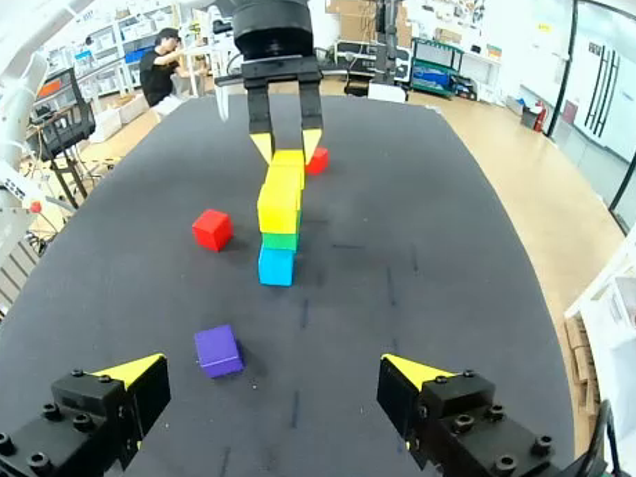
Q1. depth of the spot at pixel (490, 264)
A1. I'd say 0.304 m.

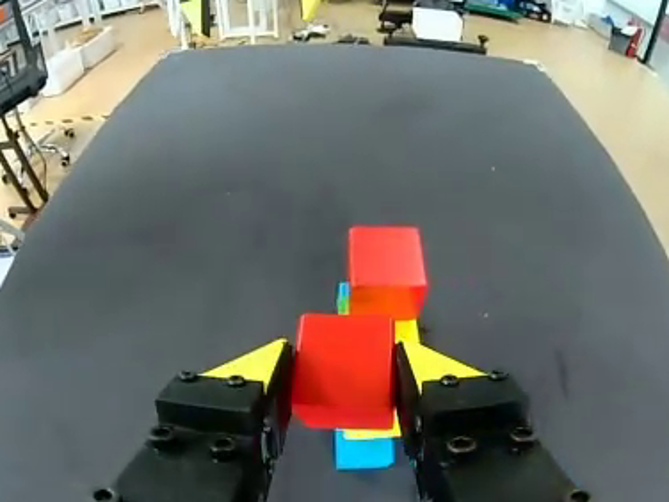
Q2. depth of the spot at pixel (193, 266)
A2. I'd say 0.290 m.

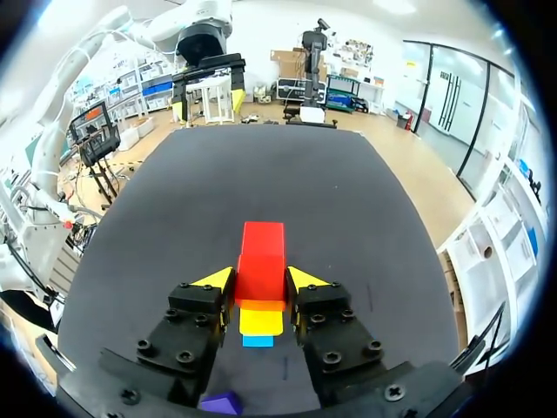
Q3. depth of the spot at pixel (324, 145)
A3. I'd say 0.472 m.

